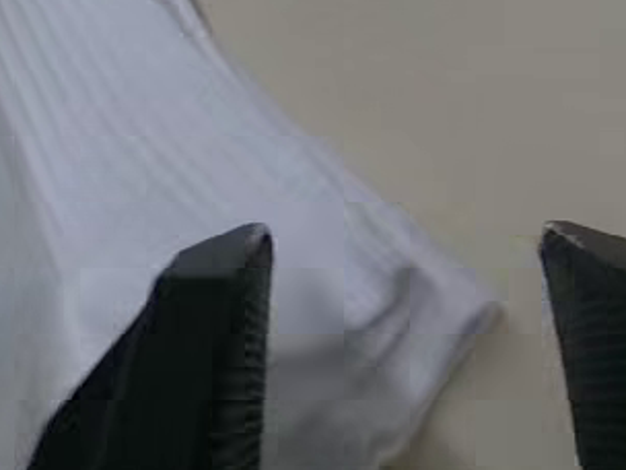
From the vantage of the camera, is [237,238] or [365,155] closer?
[237,238]

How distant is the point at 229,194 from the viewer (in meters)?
0.14

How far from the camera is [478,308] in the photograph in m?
0.13

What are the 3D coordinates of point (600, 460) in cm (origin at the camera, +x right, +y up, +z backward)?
(2.9, -2.3, -8.4)

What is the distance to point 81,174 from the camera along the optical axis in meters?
0.14

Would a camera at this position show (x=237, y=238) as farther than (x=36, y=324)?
No

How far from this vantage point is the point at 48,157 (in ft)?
0.46

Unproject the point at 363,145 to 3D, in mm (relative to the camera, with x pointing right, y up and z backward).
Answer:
(9, 16, -144)

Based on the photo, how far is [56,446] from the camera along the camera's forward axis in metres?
0.07

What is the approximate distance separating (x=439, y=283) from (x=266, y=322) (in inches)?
1.68

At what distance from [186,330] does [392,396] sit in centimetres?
5.9

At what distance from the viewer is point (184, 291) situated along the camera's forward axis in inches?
2.97

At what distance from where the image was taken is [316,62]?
152 mm

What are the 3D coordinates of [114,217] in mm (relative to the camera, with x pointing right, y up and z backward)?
(-33, 3, -136)

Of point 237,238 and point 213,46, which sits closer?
point 237,238

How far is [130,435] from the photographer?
63mm

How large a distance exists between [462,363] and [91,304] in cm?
5.7

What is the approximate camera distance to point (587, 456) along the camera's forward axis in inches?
3.49

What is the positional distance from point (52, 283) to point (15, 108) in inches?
1.41

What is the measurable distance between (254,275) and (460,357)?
5.3 cm

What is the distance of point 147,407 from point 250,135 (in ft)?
0.27
